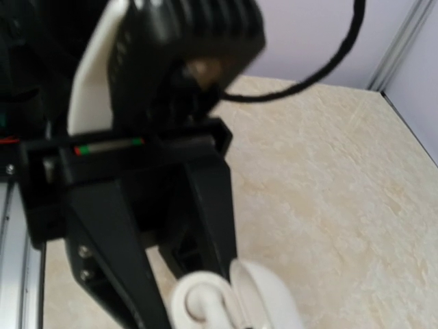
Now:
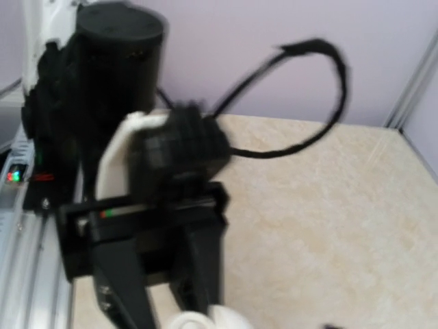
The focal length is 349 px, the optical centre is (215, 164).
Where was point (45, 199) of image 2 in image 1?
[10, 165]
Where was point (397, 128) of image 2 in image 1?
[379, 91]
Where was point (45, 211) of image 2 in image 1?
[10, 177]
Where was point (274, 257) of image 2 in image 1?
[260, 221]
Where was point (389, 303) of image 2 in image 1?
[379, 269]
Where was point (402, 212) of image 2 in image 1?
[388, 175]
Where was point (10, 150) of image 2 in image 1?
out of view
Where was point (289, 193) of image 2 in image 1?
[273, 154]
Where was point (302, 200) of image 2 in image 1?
[287, 161]
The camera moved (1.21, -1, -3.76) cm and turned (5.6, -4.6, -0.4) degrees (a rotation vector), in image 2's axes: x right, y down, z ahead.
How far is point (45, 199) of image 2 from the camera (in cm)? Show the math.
In image 1: (10, 165)
Lens distortion: too large to triangulate
Depth by eye ≈ 45.5 cm
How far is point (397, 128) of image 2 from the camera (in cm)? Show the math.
In image 1: (379, 91)
Lens distortion: too large to triangulate
Depth by eye ≈ 86.4 cm
